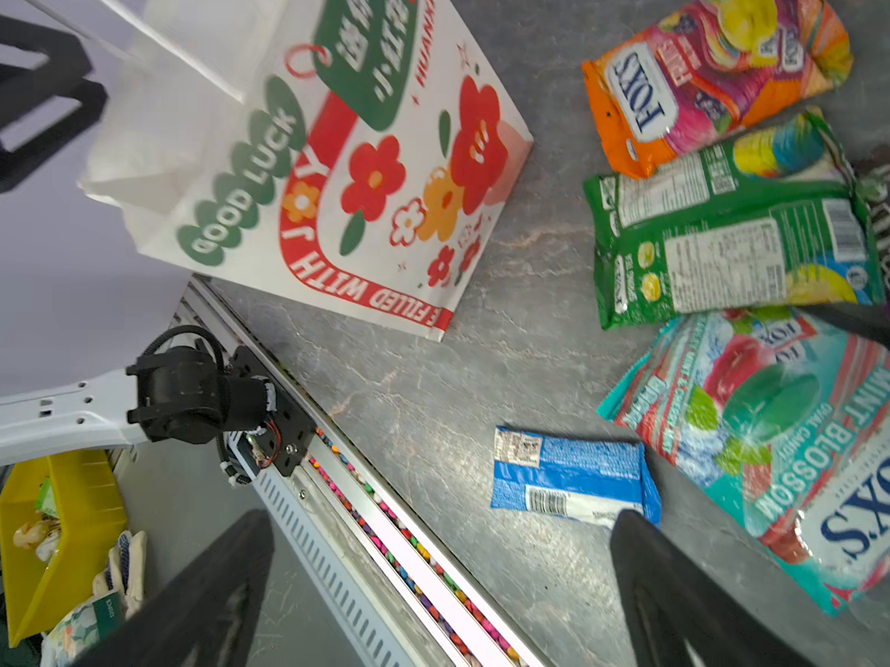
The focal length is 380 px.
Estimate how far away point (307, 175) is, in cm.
18.6
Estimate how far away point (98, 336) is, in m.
0.618
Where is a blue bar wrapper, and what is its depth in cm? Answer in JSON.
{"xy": [569, 478], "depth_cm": 28.7}
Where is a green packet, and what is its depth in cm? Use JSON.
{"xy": [743, 229], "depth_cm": 24.0}
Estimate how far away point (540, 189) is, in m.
0.365
